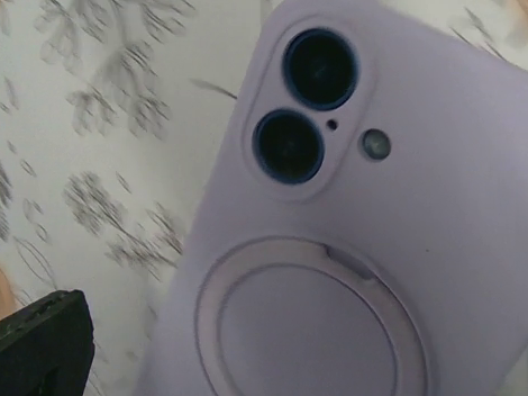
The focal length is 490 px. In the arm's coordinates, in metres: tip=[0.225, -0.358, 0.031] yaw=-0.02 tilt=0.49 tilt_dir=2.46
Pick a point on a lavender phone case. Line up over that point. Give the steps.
Lavender phone case: at (373, 279)
Where the gripper would land: (348, 285)
Error right in the picture ~ 0.006 m
Error up in the picture ~ 0.001 m
Picture right, in the arm's axes = (cos(yaw), sin(yaw)) = (cos(-0.02), sin(-0.02)) = (1.000, -0.020)
Picture up, in the arm's axes = (-sin(yaw), cos(yaw)) = (0.020, 1.000)
Move = error right * picture right + error up * picture up = 0.006 * (1.000, -0.020) + 0.001 * (0.020, 1.000) = (0.006, 0.001) m
Target = tip + move = (0.225, -0.358) + (0.006, 0.001) = (0.231, -0.357) m
Distance to move = sqrt(0.006**2 + 0.001**2) = 0.006 m
Lined up before moving (within 0.02 m)? 0.006 < 0.02, so yes
